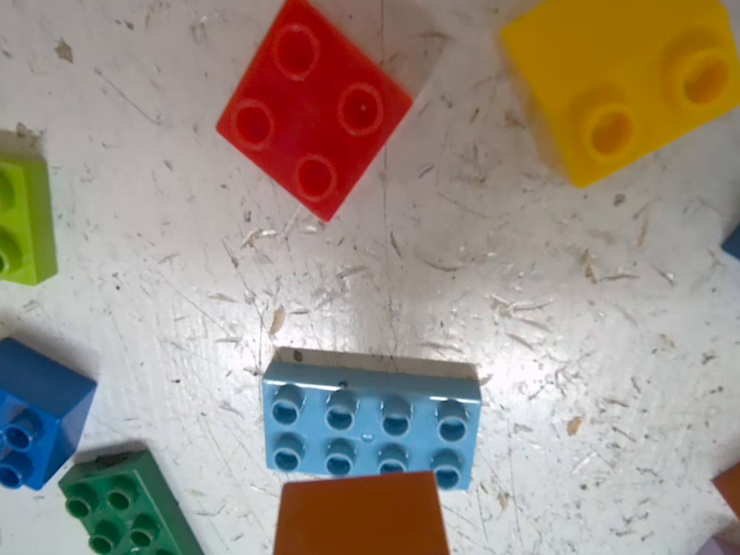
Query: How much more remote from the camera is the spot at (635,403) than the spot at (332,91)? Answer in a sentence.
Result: The depth offset of the spot at (635,403) relative to the spot at (332,91) is 39 millimeters.
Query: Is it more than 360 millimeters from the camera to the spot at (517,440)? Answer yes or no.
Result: no
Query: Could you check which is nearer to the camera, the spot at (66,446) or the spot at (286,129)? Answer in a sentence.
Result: Looking at the spot at (66,446) and the spot at (286,129), what sits nearer the lens is the spot at (286,129).
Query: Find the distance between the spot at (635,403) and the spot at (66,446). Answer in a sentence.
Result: As the crow flies, the spot at (635,403) to the spot at (66,446) is 178 millimeters.
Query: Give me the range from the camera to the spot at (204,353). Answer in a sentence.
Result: Along the camera's viewing axis, the spot at (204,353) is 155 millimeters out.
